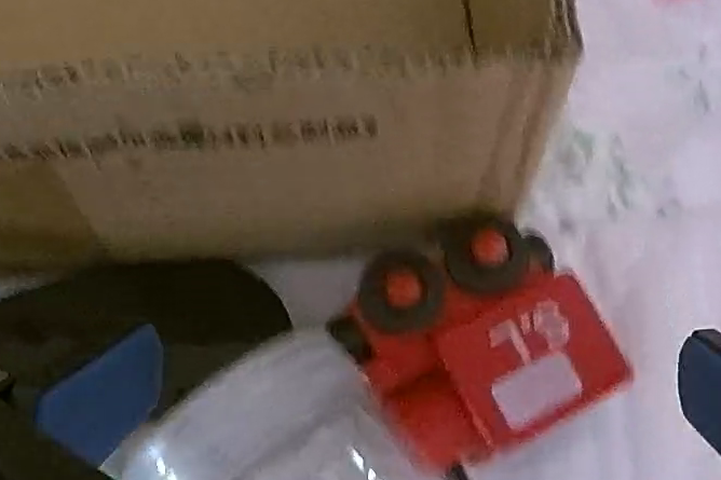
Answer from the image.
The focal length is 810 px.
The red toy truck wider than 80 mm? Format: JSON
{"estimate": false}

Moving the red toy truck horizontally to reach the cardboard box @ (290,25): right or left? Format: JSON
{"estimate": "left"}

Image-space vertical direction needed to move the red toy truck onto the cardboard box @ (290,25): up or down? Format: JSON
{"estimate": "up"}

